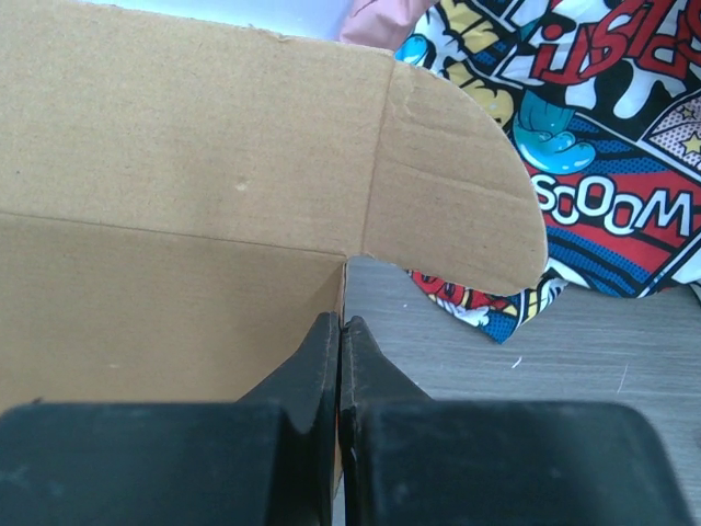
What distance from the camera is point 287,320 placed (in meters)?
0.166

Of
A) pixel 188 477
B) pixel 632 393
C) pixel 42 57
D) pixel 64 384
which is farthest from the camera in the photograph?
pixel 632 393

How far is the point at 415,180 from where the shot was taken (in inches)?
5.16

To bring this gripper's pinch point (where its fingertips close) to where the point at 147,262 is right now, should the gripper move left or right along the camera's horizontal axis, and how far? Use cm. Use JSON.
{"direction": "left", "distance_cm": 5.9}

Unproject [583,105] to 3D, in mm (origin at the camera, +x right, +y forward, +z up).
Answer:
(188, 383, 127)

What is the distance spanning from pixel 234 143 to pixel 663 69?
359 mm

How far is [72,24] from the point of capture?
4.58 inches

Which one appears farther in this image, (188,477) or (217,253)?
(217,253)

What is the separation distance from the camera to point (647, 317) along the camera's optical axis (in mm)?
420

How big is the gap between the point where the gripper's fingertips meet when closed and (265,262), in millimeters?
30

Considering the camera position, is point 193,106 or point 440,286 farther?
point 440,286

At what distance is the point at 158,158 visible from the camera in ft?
0.415

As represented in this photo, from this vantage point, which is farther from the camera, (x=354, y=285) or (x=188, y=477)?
(x=354, y=285)

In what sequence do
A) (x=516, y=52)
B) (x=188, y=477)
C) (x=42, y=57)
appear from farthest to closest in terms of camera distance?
(x=516, y=52) → (x=42, y=57) → (x=188, y=477)

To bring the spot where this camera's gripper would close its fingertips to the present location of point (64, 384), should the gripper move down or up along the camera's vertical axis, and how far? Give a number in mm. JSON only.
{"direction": "down", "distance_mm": 36}

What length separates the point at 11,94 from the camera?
4.74 inches

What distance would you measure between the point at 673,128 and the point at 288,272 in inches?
14.83

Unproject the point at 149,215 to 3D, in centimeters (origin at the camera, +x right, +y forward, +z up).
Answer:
(-5.6, 13.2, 1.3)

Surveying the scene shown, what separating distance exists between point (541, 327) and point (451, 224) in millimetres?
307

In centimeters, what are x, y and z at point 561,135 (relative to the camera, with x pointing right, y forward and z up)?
(18.0, 40.4, 10.9)

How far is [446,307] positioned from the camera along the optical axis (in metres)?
0.391

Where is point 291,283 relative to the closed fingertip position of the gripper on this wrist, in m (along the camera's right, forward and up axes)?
(-0.015, 0.002, 0.013)

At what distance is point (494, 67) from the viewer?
0.365 metres

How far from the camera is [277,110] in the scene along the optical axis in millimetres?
124

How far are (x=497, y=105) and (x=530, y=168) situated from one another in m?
0.066

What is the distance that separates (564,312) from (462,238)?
0.320 m

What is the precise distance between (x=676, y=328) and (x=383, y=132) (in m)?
0.417
